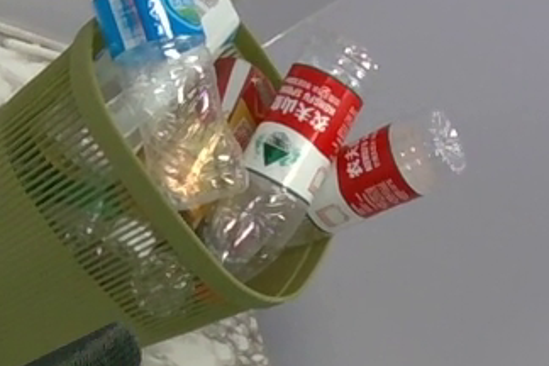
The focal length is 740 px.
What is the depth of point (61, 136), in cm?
48.0
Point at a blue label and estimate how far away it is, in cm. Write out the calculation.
Pixel: (146, 11)
Edges: (99, 24), (193, 2)
Size in pixels = √((193 − 99)² + (24 − 2)²) = 97 px
Real size ≈ 6.0 cm
Depth = focal length × real size ÷ size in pixels = 740 × 6.0 ÷ 97 = 45.8 cm
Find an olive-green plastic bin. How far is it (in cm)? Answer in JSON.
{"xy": [5, 285], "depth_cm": 54.9}
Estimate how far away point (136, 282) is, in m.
0.52
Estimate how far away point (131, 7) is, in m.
0.45
